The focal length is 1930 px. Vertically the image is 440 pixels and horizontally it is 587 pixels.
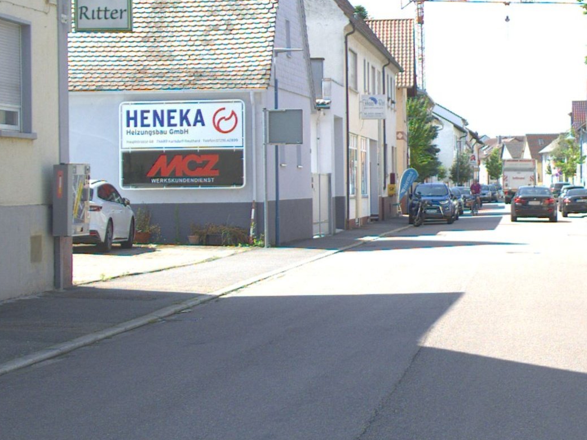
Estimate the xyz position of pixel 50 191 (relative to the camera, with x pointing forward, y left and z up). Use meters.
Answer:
(26.94, 3.38, 0.40)

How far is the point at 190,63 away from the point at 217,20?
4.84ft

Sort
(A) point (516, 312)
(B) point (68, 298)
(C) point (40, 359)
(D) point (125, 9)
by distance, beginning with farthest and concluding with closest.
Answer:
(D) point (125, 9), (B) point (68, 298), (A) point (516, 312), (C) point (40, 359)

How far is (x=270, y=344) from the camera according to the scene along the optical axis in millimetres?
19140

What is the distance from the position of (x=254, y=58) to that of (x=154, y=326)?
26001mm

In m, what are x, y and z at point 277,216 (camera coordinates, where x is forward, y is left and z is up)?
(47.20, 0.40, 0.09)

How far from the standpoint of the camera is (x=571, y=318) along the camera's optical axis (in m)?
21.7

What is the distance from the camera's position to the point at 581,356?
17.3 metres

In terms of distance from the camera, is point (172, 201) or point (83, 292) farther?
point (172, 201)

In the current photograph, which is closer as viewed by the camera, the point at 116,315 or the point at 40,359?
the point at 40,359

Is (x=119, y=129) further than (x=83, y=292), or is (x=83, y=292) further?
(x=119, y=129)

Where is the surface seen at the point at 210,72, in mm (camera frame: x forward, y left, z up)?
(47622, 2044, 3609)

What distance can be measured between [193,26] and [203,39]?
0.53 metres

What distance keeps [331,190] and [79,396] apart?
4197 centimetres

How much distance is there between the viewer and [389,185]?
79.8 meters

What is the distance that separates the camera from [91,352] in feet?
62.3

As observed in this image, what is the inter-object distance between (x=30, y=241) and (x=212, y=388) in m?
11.2

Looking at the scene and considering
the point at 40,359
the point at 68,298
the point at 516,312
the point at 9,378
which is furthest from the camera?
the point at 68,298

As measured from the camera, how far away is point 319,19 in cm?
5365

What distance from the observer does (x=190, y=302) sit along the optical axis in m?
25.6

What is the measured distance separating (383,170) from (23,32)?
48.9 meters

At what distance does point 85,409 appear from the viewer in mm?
13749

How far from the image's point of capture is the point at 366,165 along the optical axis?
6808 cm
